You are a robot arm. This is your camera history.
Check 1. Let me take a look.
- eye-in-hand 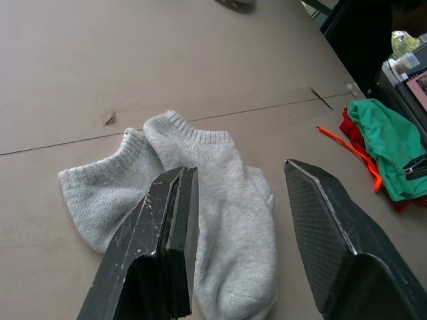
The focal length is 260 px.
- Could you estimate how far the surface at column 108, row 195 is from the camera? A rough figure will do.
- Somewhere near 0.16 m.
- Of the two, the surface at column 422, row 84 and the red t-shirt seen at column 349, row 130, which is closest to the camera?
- The red t-shirt seen at column 349, row 130 sits closer.
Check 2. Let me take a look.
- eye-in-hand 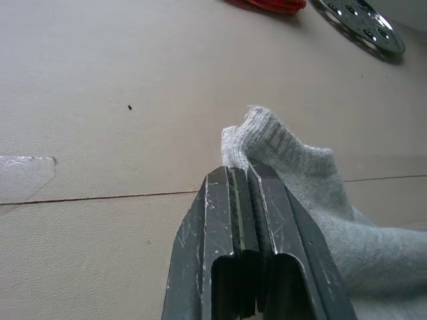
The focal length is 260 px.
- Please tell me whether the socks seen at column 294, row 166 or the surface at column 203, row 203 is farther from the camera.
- That would be the socks seen at column 294, row 166.
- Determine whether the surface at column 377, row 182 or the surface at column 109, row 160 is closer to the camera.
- That's the surface at column 109, row 160.
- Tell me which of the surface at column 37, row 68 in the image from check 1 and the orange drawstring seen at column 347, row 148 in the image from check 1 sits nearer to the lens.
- Closer: the surface at column 37, row 68 in the image from check 1
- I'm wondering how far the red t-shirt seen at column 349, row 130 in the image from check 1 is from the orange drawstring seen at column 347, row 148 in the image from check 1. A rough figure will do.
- It's about 0.04 m.
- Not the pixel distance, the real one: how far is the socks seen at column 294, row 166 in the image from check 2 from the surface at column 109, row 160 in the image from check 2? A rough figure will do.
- That's roughly 0.08 m.
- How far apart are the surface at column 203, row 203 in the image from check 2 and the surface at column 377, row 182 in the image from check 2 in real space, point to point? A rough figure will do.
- Roughly 0.18 m in a straight line.
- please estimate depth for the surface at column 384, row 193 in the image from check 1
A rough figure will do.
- The camera is 0.40 m from the surface at column 384, row 193 in the image from check 1.
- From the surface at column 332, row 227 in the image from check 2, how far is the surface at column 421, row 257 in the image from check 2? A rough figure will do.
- Straight line: 0.04 m.
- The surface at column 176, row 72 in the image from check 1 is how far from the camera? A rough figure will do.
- Maybe 0.25 m.
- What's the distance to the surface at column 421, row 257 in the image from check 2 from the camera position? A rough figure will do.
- It's about 0.11 m away.
